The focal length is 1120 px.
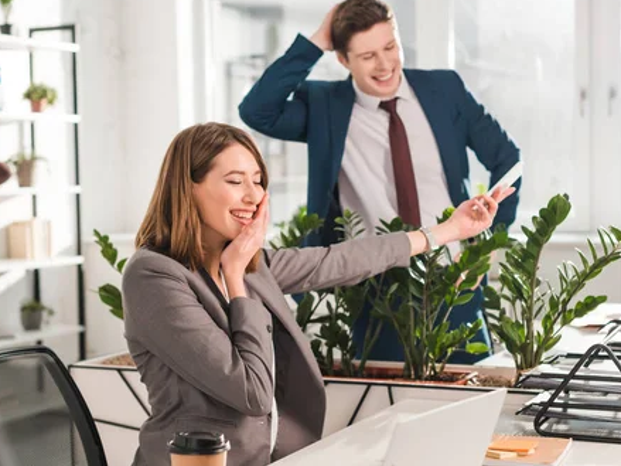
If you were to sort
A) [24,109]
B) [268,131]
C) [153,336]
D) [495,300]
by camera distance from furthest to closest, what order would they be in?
[24,109] → [268,131] → [495,300] → [153,336]

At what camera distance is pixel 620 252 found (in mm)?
2367

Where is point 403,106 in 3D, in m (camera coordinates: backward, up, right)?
(-2.93, 0.33, 0.24)

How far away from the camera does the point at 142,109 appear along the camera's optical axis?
5.95m

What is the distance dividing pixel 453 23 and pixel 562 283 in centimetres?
325

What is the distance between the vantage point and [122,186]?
6.01 meters

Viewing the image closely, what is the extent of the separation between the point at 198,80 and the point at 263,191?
406cm

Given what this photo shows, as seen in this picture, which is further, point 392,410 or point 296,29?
point 296,29

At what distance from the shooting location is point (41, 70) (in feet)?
17.8

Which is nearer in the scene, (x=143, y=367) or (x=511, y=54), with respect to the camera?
(x=143, y=367)

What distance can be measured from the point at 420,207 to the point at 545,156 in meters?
2.52

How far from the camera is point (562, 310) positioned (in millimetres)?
2363

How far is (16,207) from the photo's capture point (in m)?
5.29

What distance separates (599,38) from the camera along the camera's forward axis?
5.15m

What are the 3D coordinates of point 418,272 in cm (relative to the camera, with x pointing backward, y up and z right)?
(-243, -9, 23)

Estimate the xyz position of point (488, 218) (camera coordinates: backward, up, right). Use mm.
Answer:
(-2391, 30, 380)

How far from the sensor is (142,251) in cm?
194

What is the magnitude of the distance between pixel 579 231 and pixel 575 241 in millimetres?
472

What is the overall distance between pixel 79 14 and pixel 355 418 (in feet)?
12.8

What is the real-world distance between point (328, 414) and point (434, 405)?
289 mm

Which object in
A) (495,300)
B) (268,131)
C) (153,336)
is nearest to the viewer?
(153,336)

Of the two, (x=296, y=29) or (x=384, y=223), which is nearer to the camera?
(x=384, y=223)

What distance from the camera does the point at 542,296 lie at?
2.44m
